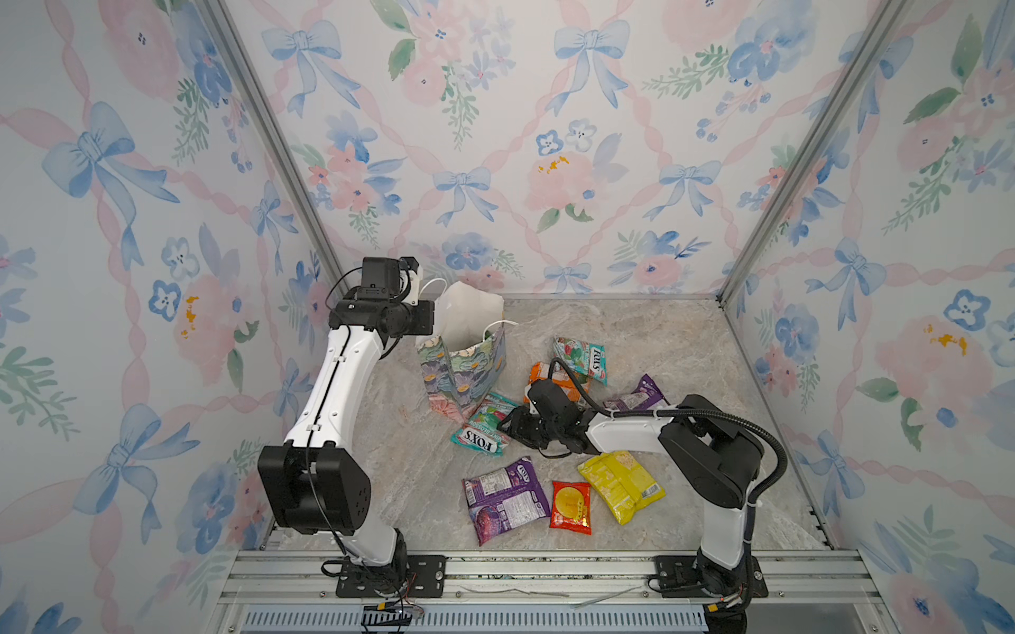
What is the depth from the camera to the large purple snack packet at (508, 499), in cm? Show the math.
Opposite edges: (471, 511), (544, 487)
Real size ~ 16.4 cm
Apparent size = sqrt((544 - 471)**2 + (511 - 487)**2) = 77 px
Focal length ~ 390 px
Depth = focal length * real size / apparent size = 390 * 16.4 / 77 = 83.1 cm
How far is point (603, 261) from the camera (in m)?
1.176
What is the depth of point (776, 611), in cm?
74.5
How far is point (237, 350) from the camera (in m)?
0.761
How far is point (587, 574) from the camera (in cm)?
77.2
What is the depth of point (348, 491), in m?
0.441
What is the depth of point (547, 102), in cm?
85.1
